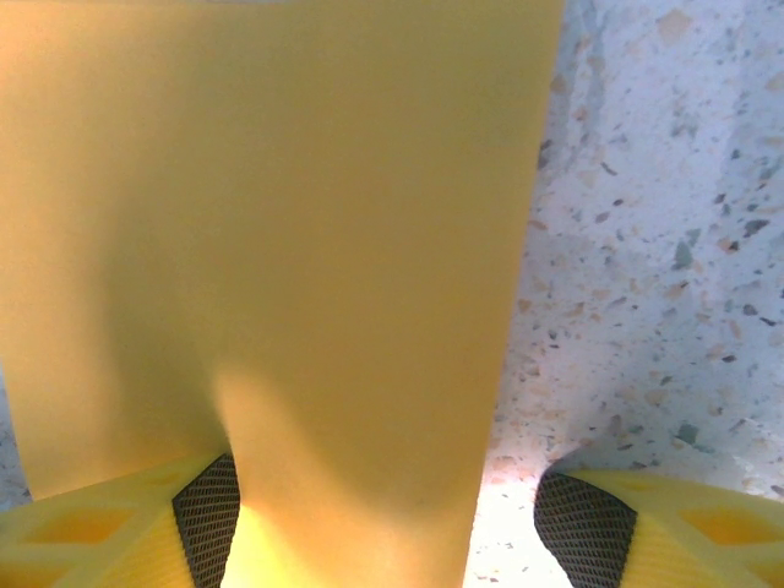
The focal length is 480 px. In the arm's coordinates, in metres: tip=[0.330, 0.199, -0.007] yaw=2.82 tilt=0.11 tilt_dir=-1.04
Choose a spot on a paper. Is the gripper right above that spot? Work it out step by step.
Paper: pixel (265, 202)
Spot straight below the gripper: (400, 477)
Gap right in the picture ~ -0.019 m
Gap up in the picture ~ 0.054 m
Picture right, in the arm's axes = (cos(yaw), sin(yaw)) = (cos(2.82), sin(2.82)) = (-0.949, 0.316)
Picture up, in the arm's axes = (-sin(yaw), cos(yaw)) = (-0.316, -0.949)
Move = gap right * picture right + gap up * picture up = -0.019 * (-0.949, 0.316) + 0.054 * (-0.316, -0.949) = (0.001, -0.057) m
Target = tip + move = (0.330, 0.199) + (0.001, -0.057) = (0.331, 0.142) m
Distance to move = sqrt(0.001**2 + (-0.057)**2) = 0.057 m
Lined up (within 0.02 m)? 0.057 >= 0.02, so no
